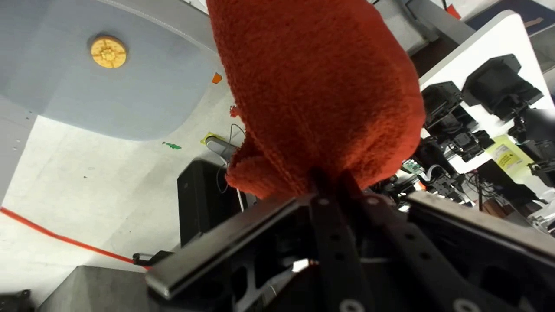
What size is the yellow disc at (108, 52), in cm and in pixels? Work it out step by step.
Physical size ≈ 7.4 cm
Endpoints: (108, 35), (108, 68)
Size in the image = 68 - 35 = 33 px
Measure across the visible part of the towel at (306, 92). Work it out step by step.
Physical size ≈ 9.9 cm
Endpoints: (235, 100), (418, 81)
Size in the image = √((418 - 235)² + (100 - 81)²) = 184 px
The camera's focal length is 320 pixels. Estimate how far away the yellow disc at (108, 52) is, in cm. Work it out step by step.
Depth = focal length · physical size / size in the image = 320 · 7.4 / 33 = 71.8 cm
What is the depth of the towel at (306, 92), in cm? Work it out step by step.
Depth = focal length · physical size / size in the image = 320 · 9.9 / 184 = 17.2 cm
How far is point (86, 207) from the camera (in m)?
1.74
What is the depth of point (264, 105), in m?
0.17
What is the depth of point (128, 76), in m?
0.79
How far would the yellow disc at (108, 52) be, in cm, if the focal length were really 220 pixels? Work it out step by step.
Depth = focal length · physical size / size in the image = 220 · 7.4 / 33 = 49.3 cm
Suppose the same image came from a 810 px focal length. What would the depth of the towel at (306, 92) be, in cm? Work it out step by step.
Depth = focal length · physical size / size in the image = 810 · 9.9 / 184 = 43.6 cm
